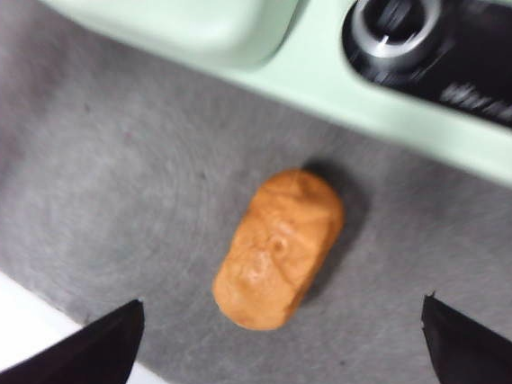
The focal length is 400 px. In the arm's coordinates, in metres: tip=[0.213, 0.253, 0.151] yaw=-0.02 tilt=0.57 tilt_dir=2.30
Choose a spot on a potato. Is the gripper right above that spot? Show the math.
Potato: at (277, 248)
Going straight down, the gripper lands at: (367, 273)
Offset right in the image ≈ -0.035 m
Offset up in the image ≈ 0.015 m
Image right, in the arm's axes = (cos(yaw), sin(yaw)) = (cos(-0.02), sin(-0.02)) = (1.000, -0.020)
Image up, in the arm's axes = (-sin(yaw), cos(yaw)) = (0.020, 1.000)
Move = offset right × image right + offset up × image up = -0.035 × (1.000, -0.020) + 0.015 × (0.020, 1.000) = (-0.035, 0.016) m
New position = tip + move = (0.213, 0.253) + (-0.035, 0.016) = (0.178, 0.269) m
Length of the move = √((-0.035)² + 0.016²) = 0.038 m
Lined up (within 0.02 m)? 0.038 ≥ 0.02, so no
